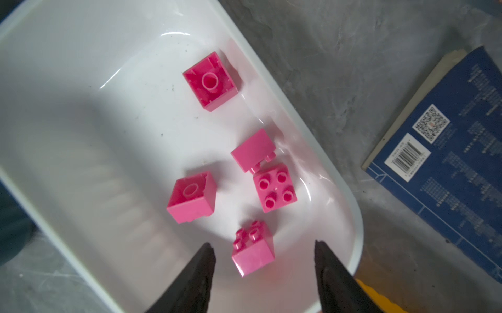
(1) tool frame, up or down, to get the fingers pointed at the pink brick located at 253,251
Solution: down
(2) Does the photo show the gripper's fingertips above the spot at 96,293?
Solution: yes
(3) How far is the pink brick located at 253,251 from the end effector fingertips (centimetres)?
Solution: about 6.2 centimetres
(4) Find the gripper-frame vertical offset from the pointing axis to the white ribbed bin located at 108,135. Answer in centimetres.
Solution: 2.9 centimetres up
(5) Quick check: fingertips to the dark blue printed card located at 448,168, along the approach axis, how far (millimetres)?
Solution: about 85 millimetres
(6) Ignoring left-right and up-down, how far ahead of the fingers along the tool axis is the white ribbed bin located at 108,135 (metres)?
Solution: about 0.088 metres
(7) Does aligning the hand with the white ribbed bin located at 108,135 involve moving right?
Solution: no
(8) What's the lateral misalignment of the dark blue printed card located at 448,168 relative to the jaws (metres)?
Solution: 0.178 metres to the right
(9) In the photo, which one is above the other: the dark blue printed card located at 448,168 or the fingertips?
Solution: the dark blue printed card located at 448,168
